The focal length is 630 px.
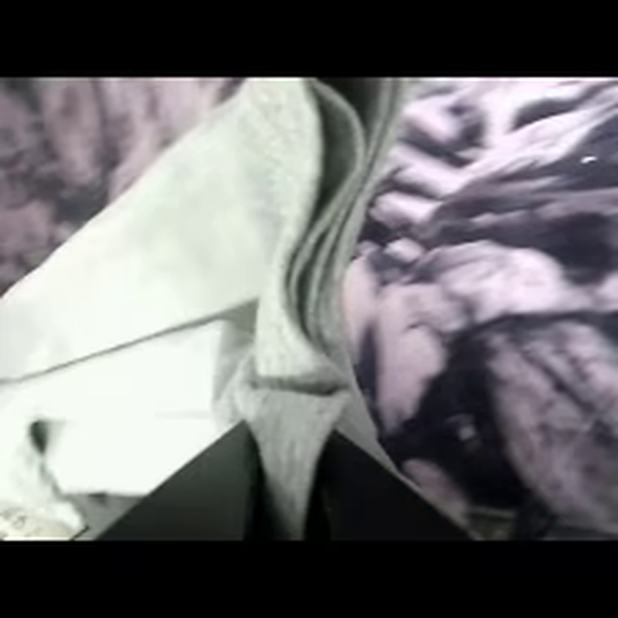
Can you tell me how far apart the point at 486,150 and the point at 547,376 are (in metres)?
0.074

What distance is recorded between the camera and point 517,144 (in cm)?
17.1

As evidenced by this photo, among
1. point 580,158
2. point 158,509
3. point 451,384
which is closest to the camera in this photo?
point 158,509

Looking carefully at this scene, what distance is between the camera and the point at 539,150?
0.551 feet

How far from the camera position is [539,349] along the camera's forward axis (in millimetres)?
198

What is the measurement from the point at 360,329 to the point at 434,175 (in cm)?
7.4

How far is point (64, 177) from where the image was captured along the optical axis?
0.343m

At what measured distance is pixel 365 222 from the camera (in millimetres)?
219

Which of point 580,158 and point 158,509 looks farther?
point 580,158

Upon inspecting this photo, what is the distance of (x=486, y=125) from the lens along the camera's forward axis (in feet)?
0.571

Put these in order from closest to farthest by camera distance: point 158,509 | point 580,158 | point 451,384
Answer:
point 158,509 < point 580,158 < point 451,384

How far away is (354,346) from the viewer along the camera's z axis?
25.4 centimetres

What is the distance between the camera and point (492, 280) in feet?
0.647

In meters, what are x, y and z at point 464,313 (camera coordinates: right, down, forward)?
(0.065, -0.010, 0.210)

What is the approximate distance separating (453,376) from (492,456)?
1.36 inches

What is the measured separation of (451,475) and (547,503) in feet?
0.123

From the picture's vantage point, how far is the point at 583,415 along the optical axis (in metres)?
0.200

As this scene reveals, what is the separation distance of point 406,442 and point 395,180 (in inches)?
4.38

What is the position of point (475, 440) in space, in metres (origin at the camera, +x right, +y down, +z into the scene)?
(0.077, 0.036, 0.235)

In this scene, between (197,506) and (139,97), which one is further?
(139,97)

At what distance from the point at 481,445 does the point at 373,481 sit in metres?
0.130

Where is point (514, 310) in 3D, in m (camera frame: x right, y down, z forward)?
(0.077, -0.010, 0.197)
